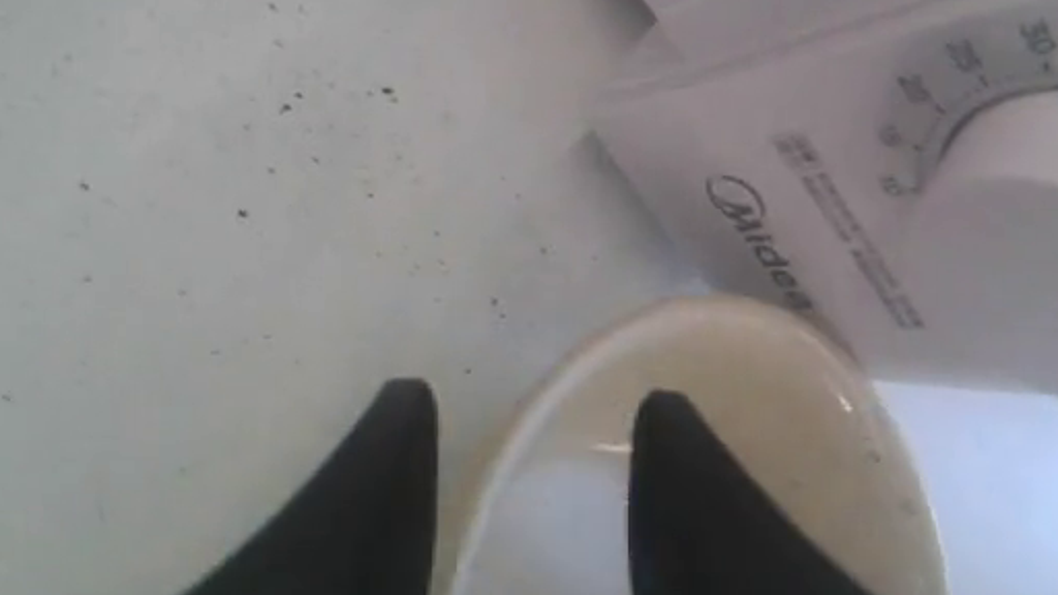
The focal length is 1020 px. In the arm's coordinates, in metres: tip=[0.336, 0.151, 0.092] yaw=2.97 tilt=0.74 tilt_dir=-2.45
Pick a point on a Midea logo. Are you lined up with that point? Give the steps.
Midea logo: at (765, 253)
Spot straight below the gripper: (318, 467)
Gap right in the picture ~ 0.069 m
Gap up in the picture ~ 0.041 m
Picture right, in the arm's axes = (cos(yaw), sin(yaw)) = (cos(2.97), sin(2.97)) = (-0.985, 0.171)
Picture up, in the arm's axes = (-sin(yaw), cos(yaw)) = (-0.171, -0.985)
Move = gap right * picture right + gap up * picture up = 0.069 * (-0.985, 0.171) + 0.041 * (-0.171, -0.985) = (-0.075, -0.029) m
Target = tip + move = (0.336, 0.151) + (-0.075, -0.029) = (0.261, 0.122) m
Distance to move = sqrt((-0.075)**2 + (-0.029)**2) = 0.080 m
Lined up (within 0.02 m)? 0.080 >= 0.02, so no
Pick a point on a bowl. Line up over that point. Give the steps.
Bowl: at (536, 587)
Spot straight below the gripper: (318, 467)
Gap right in the picture ~ 0.045 m
Gap up in the picture ~ -0.023 m
Picture right, in the arm's axes = (cos(yaw), sin(yaw)) = (cos(2.97), sin(2.97)) = (-0.985, 0.171)
Picture up, in the arm's axes = (-sin(yaw), cos(yaw)) = (-0.171, -0.985)
Move = gap right * picture right + gap up * picture up = 0.045 * (-0.985, 0.171) + (-0.023) * (-0.171, -0.985) = (-0.040, 0.030) m
Target = tip + move = (0.336, 0.151) + (-0.040, 0.030) = (0.296, 0.181) m
Distance to move = sqrt((-0.040)**2 + 0.030**2) = 0.050 m
Lined up to begin with (within 0.02 m)? 0.050 >= 0.02, so no
